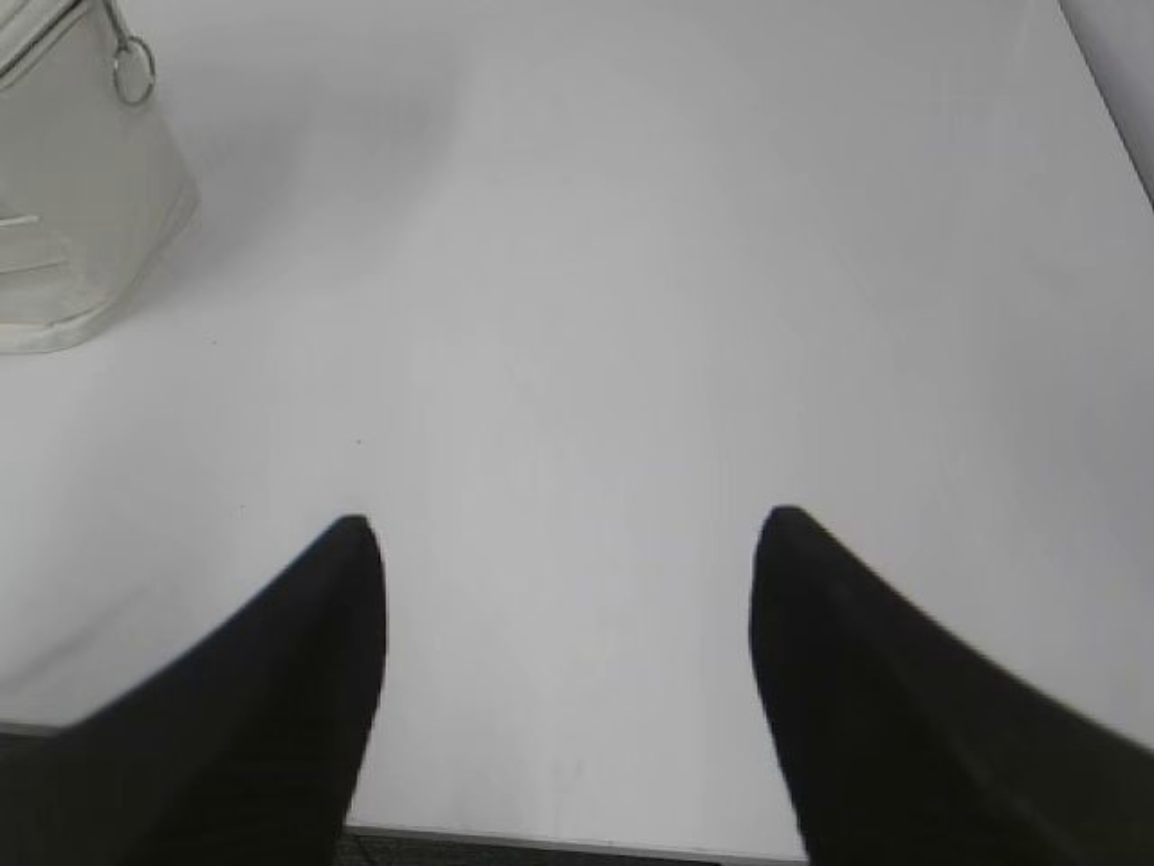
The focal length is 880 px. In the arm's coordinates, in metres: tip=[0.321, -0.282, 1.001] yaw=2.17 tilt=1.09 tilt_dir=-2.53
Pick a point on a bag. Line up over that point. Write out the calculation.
Bag: at (98, 188)
Spot straight below the gripper: (579, 864)
Gap right in the image ≈ -0.191 m
Gap up in the image ≈ 0.242 m
Image right, in the arm's axes = (cos(yaw), sin(yaw)) = (cos(2.17), sin(2.17)) = (-0.564, 0.826)
Image up, in the arm's axes = (-sin(yaw), cos(yaw)) = (-0.826, -0.564)
Move = gap right × image right + gap up × image up = -0.191 × (-0.564, 0.826) + 0.242 × (-0.826, -0.564) = (-0.092, -0.294) m
Target = tip + move = (0.321, -0.282) + (-0.092, -0.294) = (0.229, -0.576) m
Length of the move = √((-0.092)² + (-0.294)²) = 0.308 m
Lined up before the move (within 0.02 m)? 0.308 ≥ 0.02, so no
